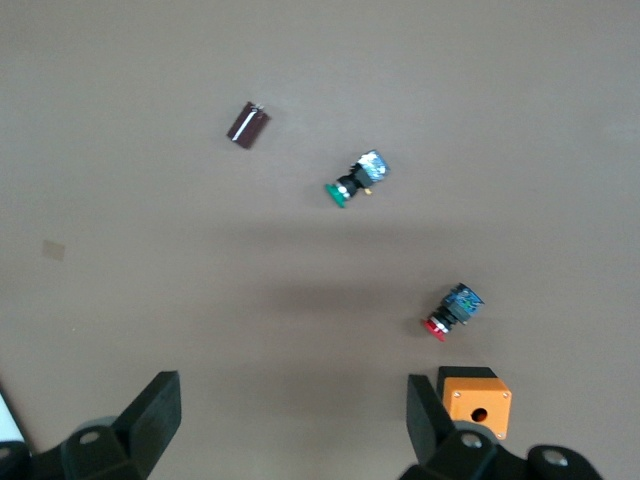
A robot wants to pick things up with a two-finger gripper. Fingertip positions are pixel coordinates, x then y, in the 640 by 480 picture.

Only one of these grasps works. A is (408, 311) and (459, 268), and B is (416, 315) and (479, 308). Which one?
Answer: B

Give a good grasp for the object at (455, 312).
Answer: [[425, 330], [476, 288]]

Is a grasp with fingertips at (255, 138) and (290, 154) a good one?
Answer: No

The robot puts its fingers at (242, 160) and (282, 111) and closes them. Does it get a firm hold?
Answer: No

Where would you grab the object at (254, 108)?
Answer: [[233, 114], [266, 138]]

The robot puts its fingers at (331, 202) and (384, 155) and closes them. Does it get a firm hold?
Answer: Yes

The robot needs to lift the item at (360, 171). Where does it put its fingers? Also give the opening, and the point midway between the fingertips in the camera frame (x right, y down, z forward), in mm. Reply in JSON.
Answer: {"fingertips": [[343, 162], [373, 198]], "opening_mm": 60, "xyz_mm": [46, -79, 499]}

